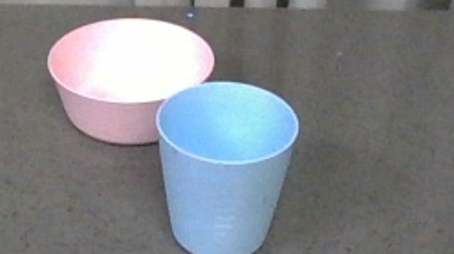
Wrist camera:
The width across the pink bowl works out to 107 mm.
The photo places the pink bowl at a depth of 576 mm.
